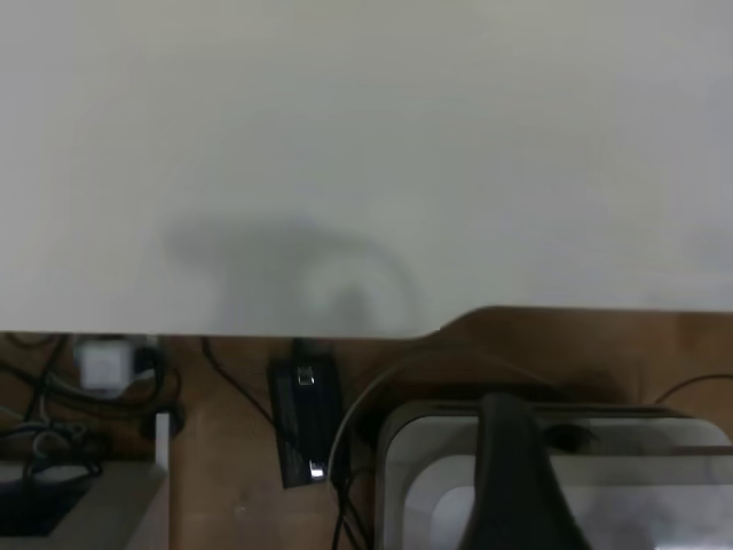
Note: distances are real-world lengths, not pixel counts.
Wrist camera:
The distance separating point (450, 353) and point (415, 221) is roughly 824 mm.
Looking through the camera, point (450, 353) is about 1271 mm away.
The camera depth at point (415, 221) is 472 mm.
